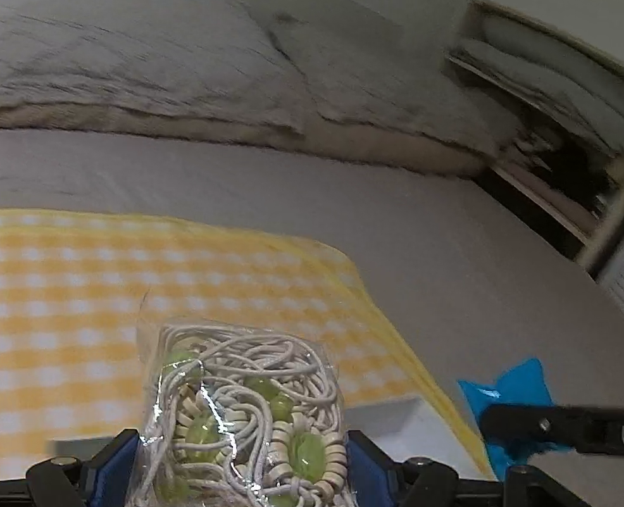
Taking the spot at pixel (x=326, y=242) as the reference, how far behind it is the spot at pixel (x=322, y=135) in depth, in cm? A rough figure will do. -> 33 centimeters.
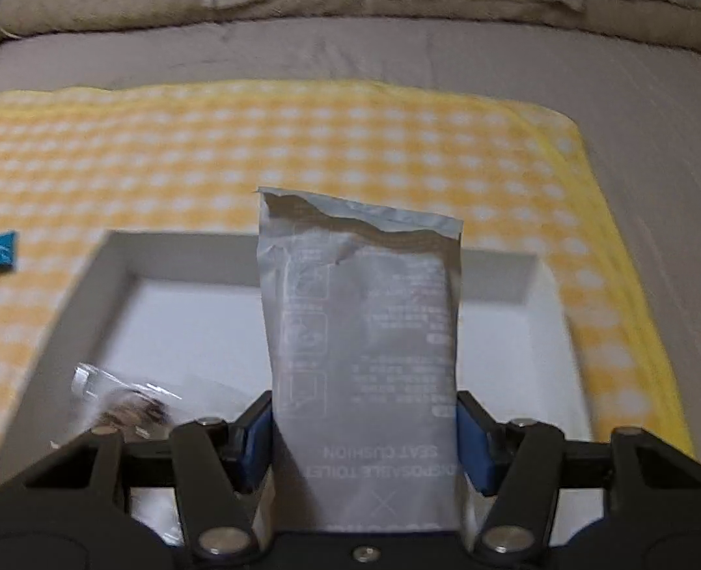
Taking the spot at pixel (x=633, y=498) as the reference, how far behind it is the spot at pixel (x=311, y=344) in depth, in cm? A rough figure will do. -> 6 centimeters.
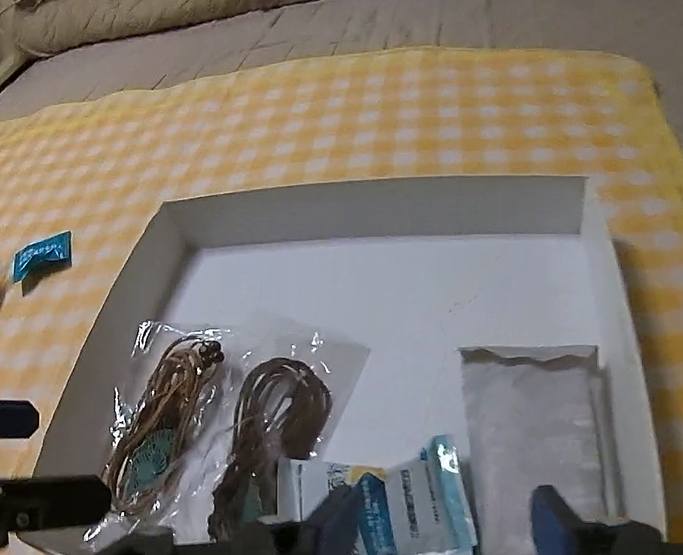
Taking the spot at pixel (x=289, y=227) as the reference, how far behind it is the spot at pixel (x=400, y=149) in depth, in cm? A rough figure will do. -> 7 centimeters.
